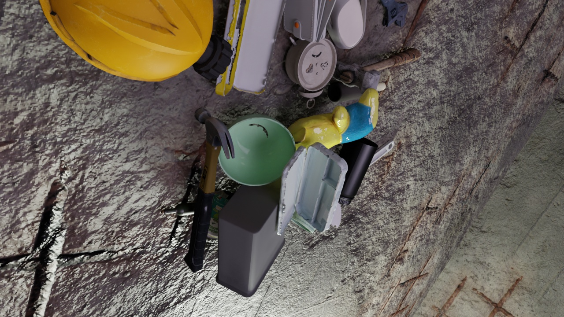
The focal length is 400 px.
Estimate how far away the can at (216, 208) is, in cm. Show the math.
Opposite edges: (224, 190), (208, 238)
True span across the line of sight ≈ 11.0 cm
Span in the image = √((224 − 208)² + (238 − 190)²) = 51 px
Depth = focal length × true span ÷ span in the image = 400 × 11.0 ÷ 51 = 86.3 cm
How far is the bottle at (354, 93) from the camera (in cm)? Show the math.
Opposite edges: (327, 93), (386, 85)
True span across the line of sight ≈ 14.5 cm
Span in the image = √((386 − 327)² + (93 − 85)²) = 60 px
Depth = focal length × true span ÷ span in the image = 400 × 14.5 ÷ 60 = 96.7 cm
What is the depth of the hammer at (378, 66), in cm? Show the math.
Opposite edges: (335, 80), (420, 51)
True span across the line of sight ≈ 21.2 cm
Span in the image = √((420 − 335)² + (80 − 51)²) = 90 px
Depth = focal length × true span ÷ span in the image = 400 × 21.2 ÷ 90 = 94.2 cm
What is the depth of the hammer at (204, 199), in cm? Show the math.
Opposite edges: (204, 108), (193, 272)
True span across the line of sight ≈ 31.2 cm
Span in the image = √((204 − 193)² + (272 − 108)²) = 164 px
Depth = focal length × true span ÷ span in the image = 400 × 31.2 ÷ 164 = 76.1 cm
